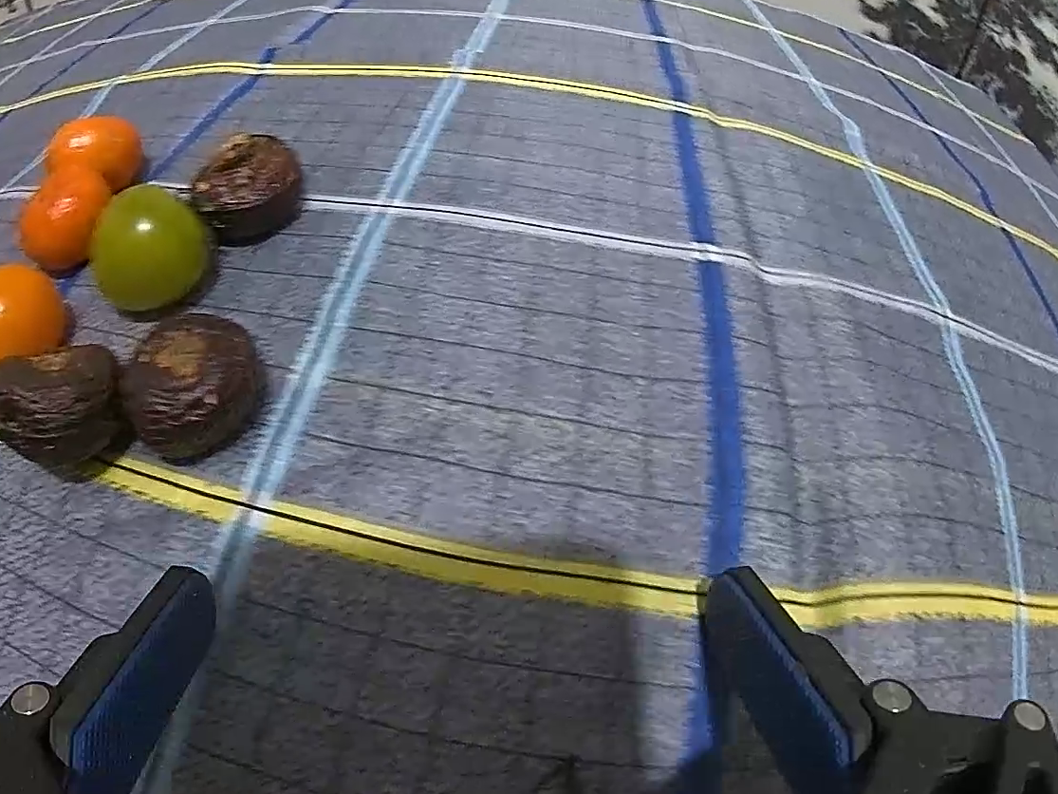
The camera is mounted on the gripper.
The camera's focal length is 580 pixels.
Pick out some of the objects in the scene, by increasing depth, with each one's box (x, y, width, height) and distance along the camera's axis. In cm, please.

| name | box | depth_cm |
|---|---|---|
| dark brown dried mushroom | [121, 313, 144, 149] | 11.8 |
| green round fruit | [90, 184, 124, 128] | 13.7 |
| small orange fruit | [17, 165, 95, 107] | 15.2 |
| dark brown dried mushroom | [191, 134, 112, 110] | 16.2 |
| small orange fruit | [45, 115, 98, 76] | 17.7 |

